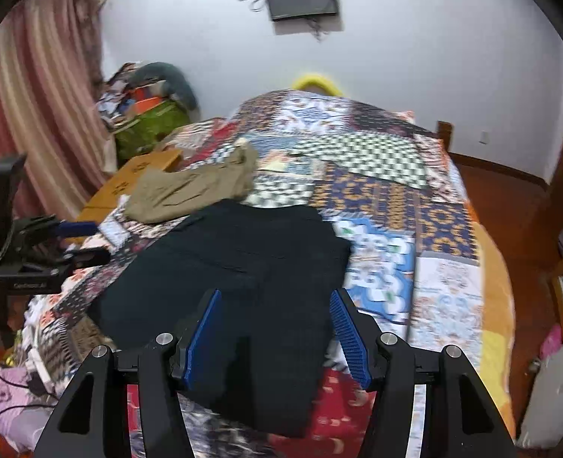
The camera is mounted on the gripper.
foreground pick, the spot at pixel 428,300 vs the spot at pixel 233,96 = spot at pixel 428,300
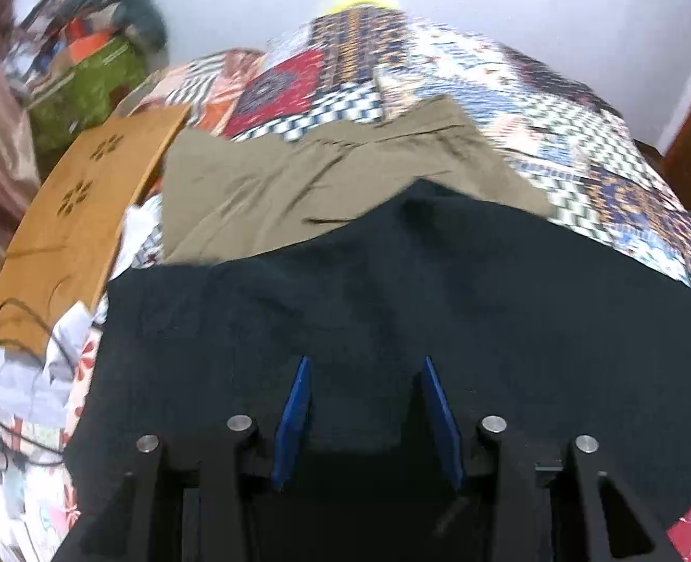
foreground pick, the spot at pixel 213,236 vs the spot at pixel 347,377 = spot at pixel 347,377
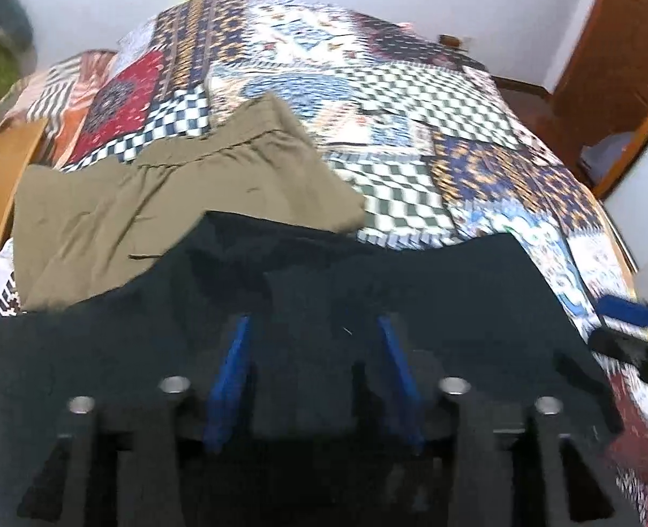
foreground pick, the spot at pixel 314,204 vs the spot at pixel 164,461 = spot at pixel 164,461
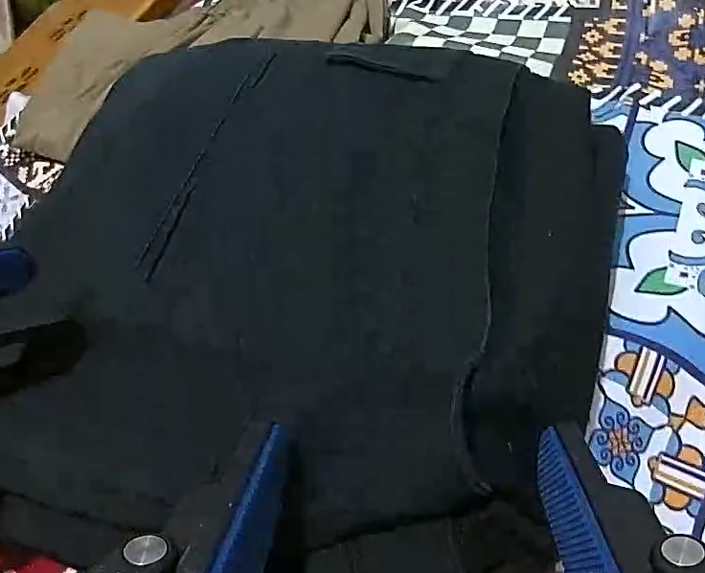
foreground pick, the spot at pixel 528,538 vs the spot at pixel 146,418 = spot at pixel 528,538
